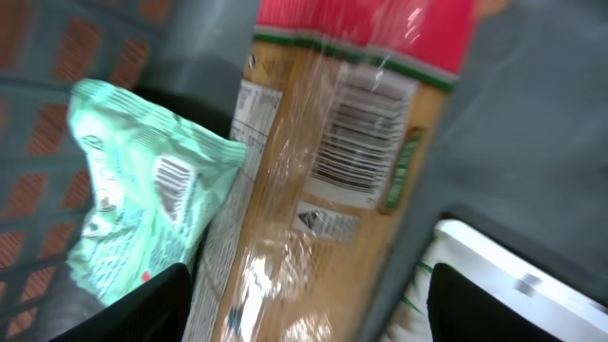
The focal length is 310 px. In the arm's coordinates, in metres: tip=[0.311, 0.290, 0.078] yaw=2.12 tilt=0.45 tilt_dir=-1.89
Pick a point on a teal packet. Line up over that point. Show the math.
Teal packet: pixel (163, 165)
Spot straight below the gripper: (315, 261)
Gap right in the picture ~ -0.064 m
Gap up in the picture ~ 0.031 m
Picture right, in the arm's axes = (cos(yaw), sin(yaw)) = (cos(2.12), sin(2.12)) = (-0.522, 0.853)
Picture up, in the arm's axes = (-sin(yaw), cos(yaw)) = (-0.853, -0.522)
Move = gap right * picture right + gap up * picture up = -0.064 * (-0.522, 0.853) + 0.031 * (-0.853, -0.522) = (0.007, -0.071) m
Goal = tip + move = (0.311, 0.290) + (0.007, -0.071) = (0.318, 0.219) m
Distance to move = sqrt(0.007**2 + (-0.071)**2) = 0.071 m
Lined up already (within 0.02 m)? 0.071 >= 0.02, so no
